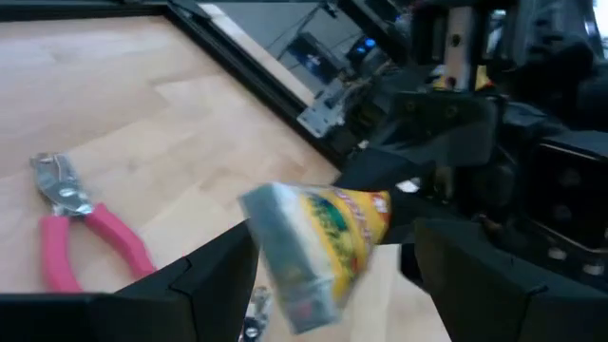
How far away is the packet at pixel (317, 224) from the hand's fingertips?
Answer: 2.7 centimetres.
